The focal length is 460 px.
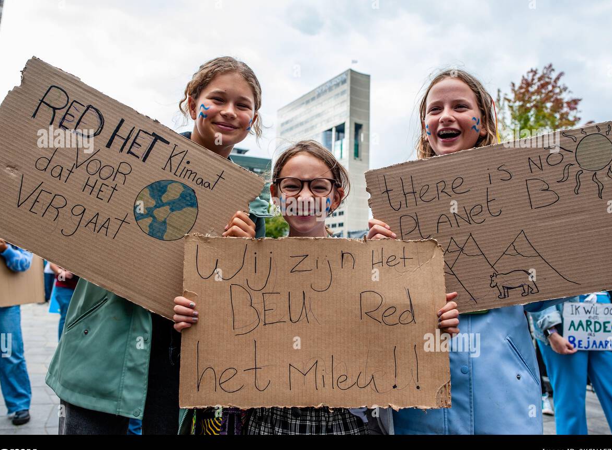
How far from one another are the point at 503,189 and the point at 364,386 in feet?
2.87

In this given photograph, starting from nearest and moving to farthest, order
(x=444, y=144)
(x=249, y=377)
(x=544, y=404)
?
(x=249, y=377) < (x=444, y=144) < (x=544, y=404)

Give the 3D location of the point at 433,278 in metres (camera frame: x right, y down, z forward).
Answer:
(0.43, 0.18, 1.57)

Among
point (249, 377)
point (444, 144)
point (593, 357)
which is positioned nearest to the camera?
point (249, 377)

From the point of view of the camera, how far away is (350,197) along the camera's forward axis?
2280mm

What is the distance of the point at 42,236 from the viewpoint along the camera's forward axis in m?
1.60

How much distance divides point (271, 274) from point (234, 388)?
15.6 inches

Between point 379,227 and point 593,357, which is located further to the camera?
point 593,357

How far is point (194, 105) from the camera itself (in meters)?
2.01

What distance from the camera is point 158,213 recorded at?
1671mm

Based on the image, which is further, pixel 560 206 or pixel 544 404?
pixel 544 404

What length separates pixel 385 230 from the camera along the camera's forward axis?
1.67 m

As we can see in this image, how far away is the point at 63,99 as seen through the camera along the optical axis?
1695 mm

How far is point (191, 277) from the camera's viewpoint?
154 cm

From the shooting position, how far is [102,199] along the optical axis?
1653 millimetres

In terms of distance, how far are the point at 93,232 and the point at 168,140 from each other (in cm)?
43

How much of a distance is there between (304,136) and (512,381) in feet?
4.42

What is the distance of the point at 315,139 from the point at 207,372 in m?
1.19

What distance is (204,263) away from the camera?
155 centimetres

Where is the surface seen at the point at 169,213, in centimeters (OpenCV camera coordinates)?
(-50, -4, 168)

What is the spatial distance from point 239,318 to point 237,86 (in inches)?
37.0

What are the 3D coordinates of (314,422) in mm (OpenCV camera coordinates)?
(30, 692, 1607)

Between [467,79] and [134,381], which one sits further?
[467,79]
